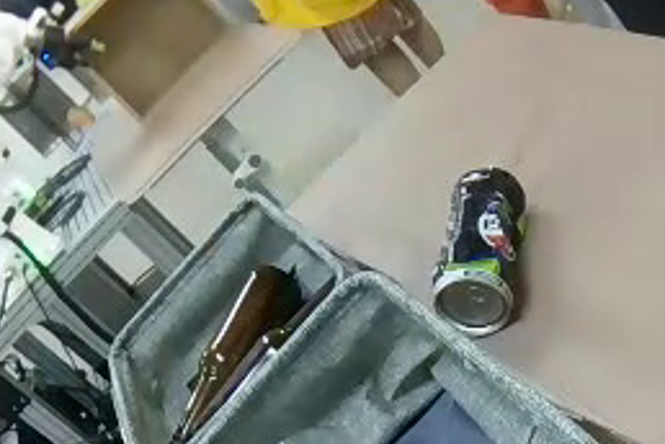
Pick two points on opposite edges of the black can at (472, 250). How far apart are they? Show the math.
True size ≈ 5.3 cm
Edges: (444, 247), (519, 255)
Apparent size = √((519 - 444)² + (255 - 247)²) = 75 px
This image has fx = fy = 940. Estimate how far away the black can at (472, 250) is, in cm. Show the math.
Distance = focal length · true size / apparent size = 940 · 5.3 / 75 = 66.4 cm
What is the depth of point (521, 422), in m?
0.517
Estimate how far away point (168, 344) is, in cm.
92.5
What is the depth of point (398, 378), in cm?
63.6
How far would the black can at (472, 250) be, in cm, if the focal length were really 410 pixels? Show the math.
Distance = focal length · true size / apparent size = 410 · 5.3 / 75 = 29.0 cm
